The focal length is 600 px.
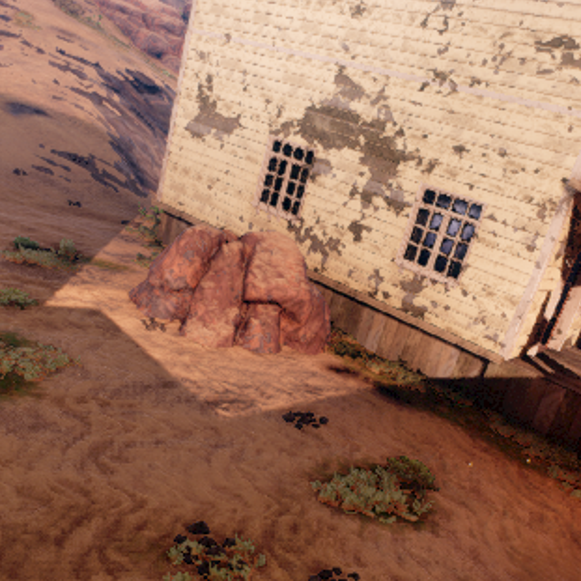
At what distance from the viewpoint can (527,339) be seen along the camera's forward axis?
10.6 m

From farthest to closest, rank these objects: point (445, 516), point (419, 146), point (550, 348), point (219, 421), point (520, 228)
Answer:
point (550, 348) → point (419, 146) → point (520, 228) → point (219, 421) → point (445, 516)

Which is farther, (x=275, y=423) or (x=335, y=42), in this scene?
(x=335, y=42)

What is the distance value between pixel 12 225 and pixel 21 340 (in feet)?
21.9

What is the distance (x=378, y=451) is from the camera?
24.8ft

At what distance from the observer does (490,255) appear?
10357 mm

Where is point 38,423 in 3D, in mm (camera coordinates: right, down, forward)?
(-2545, 1396, 6260)

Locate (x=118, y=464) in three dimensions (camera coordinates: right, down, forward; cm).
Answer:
(-165, 172, 582)

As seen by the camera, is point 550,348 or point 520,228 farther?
point 550,348

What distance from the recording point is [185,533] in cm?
498

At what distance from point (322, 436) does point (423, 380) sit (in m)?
3.89

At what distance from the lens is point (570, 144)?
957 centimetres

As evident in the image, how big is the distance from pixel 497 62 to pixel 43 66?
21.1 m

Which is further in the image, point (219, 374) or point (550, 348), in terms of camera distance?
point (550, 348)

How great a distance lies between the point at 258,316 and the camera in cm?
1041

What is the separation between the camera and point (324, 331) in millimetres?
10951

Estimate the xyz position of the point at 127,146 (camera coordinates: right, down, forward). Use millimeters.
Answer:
(-6175, -5338, 25431)

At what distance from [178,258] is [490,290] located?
5396mm

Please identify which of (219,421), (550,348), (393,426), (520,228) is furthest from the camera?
(550,348)

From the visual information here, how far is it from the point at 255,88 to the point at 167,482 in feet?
34.3

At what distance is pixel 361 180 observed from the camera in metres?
12.2

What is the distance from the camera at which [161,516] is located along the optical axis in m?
5.16

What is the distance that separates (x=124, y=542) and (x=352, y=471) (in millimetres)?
2656
